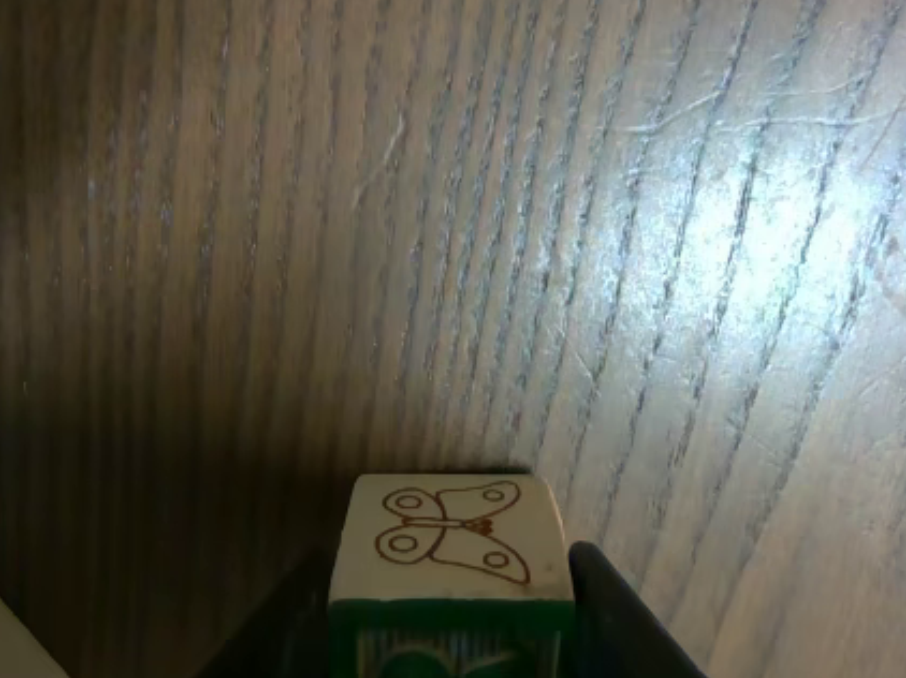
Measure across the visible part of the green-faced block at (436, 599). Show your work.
Actual size: about 2.6 cm
Edges: (331, 599), (572, 599)
Size in the image = 572 - 331 = 241 px
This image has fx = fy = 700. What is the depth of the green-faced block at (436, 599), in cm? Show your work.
Distance = focal length * actual size / size in the image = 700 * 2.6 / 241 = 7.6 cm
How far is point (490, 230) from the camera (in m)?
0.096
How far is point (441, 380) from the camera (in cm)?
10.1
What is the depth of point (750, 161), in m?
0.097
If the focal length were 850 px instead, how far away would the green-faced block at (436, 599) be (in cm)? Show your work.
Distance = focal length * actual size / size in the image = 850 * 2.6 / 241 = 9.2 cm
